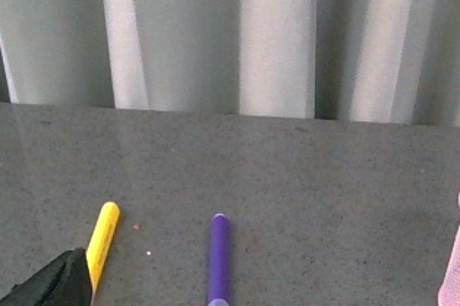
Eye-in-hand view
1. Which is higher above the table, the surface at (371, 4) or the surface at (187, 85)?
the surface at (371, 4)
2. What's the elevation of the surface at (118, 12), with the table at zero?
12.1 centimetres
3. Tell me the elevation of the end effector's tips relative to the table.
24.4 centimetres
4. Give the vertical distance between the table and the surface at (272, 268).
0.0 centimetres
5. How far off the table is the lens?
31.4 centimetres
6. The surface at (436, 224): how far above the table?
0.0 centimetres
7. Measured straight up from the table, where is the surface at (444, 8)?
13.4 centimetres
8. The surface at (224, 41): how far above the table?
8.1 centimetres
